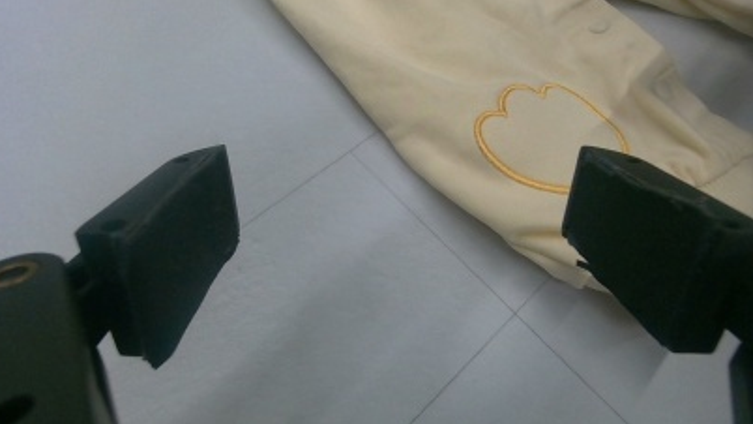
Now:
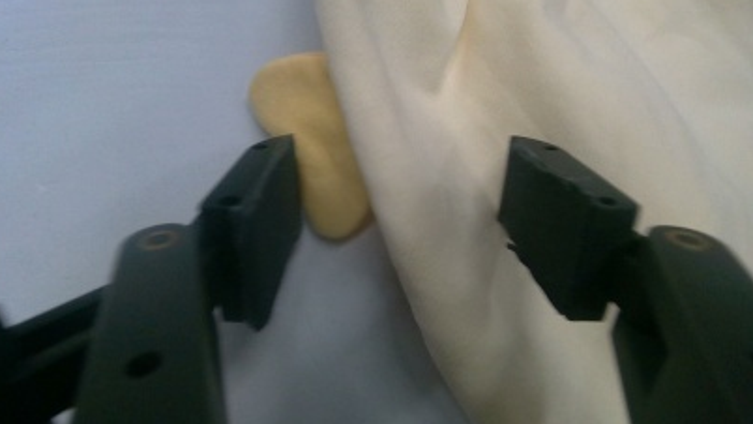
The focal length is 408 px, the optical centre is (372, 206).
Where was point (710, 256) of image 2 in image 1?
on the gripper
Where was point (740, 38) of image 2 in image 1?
out of view
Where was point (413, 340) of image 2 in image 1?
[279, 14]
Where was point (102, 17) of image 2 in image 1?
out of view
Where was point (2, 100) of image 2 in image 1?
out of view
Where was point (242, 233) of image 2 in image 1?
on the gripper
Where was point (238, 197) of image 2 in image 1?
on the gripper
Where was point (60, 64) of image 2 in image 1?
out of view
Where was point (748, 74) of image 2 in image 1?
out of view
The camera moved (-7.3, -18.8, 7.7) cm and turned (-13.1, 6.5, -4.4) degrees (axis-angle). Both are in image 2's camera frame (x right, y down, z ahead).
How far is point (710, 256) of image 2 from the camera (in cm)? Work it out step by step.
Match in image 1: it moves with the camera, so can't triangulate
Depth ≈ 6.9 cm
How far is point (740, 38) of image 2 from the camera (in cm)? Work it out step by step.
Match in image 1: out of view, so can't triangulate
Depth ≈ 13.0 cm
